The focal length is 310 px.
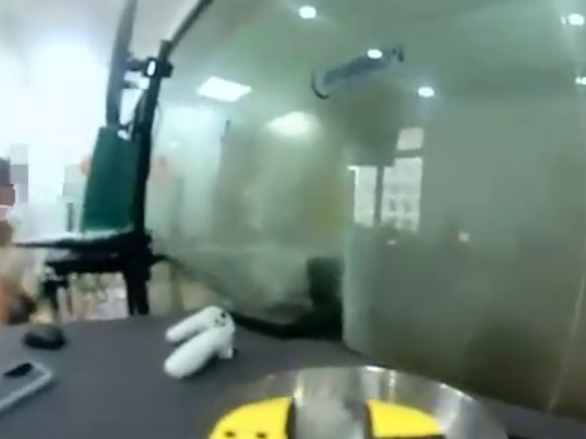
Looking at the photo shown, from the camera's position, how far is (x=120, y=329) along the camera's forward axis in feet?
1.726

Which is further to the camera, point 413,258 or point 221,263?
point 221,263

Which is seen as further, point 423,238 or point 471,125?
point 423,238

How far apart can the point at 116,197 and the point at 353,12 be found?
2.362 feet

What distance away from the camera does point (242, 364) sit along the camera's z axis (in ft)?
1.444

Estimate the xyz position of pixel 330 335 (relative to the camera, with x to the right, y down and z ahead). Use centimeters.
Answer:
(7.4, 24.0, 60.8)

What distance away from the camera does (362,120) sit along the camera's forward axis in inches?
21.58

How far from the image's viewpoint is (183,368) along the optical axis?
377 millimetres

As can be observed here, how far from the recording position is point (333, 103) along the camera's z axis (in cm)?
61.1

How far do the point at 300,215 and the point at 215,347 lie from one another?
35.8 centimetres

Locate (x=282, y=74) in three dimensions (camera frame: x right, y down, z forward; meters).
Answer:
(-0.035, -0.382, 0.759)

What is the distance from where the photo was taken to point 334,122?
0.605 metres

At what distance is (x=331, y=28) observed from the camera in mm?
617

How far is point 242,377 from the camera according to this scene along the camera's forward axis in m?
0.397

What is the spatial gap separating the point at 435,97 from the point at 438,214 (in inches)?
7.36

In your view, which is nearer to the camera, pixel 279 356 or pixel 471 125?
pixel 471 125

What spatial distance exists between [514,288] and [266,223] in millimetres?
600

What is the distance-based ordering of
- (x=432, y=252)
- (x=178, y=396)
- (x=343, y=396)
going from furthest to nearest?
1. (x=432, y=252)
2. (x=178, y=396)
3. (x=343, y=396)

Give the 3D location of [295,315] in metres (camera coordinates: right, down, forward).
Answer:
(0.004, 0.200, 0.631)

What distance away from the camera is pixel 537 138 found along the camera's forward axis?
0.298 meters

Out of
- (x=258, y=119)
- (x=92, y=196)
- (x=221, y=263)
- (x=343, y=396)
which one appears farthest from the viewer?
(x=221, y=263)

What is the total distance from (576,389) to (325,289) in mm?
500

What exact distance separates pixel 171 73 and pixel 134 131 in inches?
7.94
